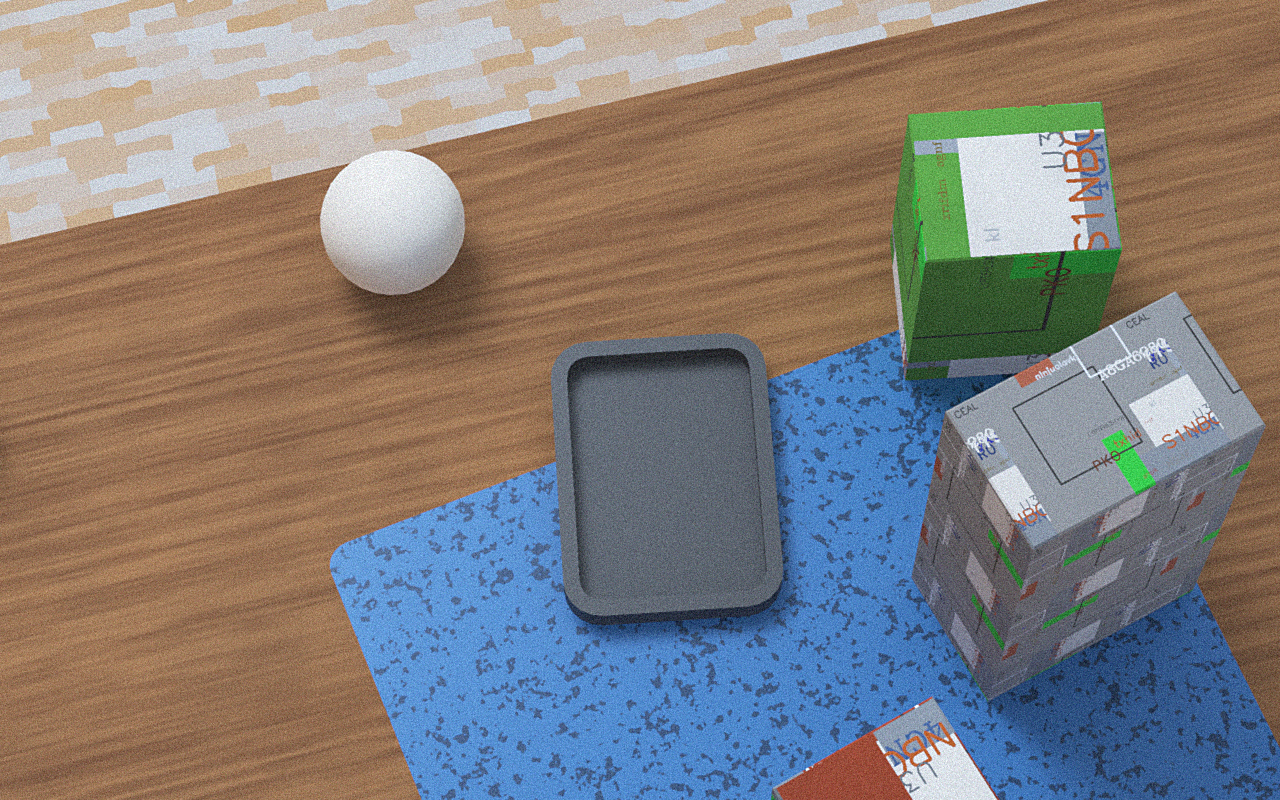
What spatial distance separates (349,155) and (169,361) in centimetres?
90.9

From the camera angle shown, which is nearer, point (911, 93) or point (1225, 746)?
point (1225, 746)

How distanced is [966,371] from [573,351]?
15.4cm

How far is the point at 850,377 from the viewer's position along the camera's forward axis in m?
1.332

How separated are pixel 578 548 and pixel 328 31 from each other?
40.56 inches

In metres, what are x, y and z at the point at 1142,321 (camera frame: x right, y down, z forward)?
(0.172, -0.027, 1.153)

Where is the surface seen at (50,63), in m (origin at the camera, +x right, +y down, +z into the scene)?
(-0.395, -0.225, 2.261)

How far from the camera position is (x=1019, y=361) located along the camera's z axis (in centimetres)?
132.0

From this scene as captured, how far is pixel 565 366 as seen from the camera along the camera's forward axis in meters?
1.322

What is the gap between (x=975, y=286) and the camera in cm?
125.0

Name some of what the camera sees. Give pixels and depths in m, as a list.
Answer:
- ball [392, 222]: 1.299 m

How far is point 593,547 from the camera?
1.302 meters

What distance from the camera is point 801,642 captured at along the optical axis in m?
1.290

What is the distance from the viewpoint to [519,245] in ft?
4.444

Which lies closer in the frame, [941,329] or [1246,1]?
[941,329]

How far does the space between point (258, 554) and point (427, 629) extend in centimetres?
7.3

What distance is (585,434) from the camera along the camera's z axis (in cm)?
132.0

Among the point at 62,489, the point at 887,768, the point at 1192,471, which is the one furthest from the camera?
the point at 62,489
